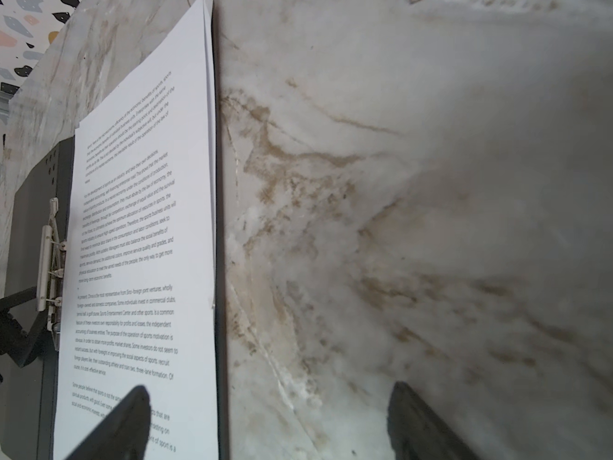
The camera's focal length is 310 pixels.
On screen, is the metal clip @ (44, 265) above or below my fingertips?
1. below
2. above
2. above
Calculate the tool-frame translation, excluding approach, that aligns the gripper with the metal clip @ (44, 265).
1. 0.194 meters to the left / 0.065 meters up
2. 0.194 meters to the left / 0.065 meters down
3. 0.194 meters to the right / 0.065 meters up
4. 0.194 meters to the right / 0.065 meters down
2. 0.194 meters to the left / 0.065 meters down
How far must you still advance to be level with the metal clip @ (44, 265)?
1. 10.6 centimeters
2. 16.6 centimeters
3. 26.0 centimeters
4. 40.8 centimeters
2. 16.6 centimeters
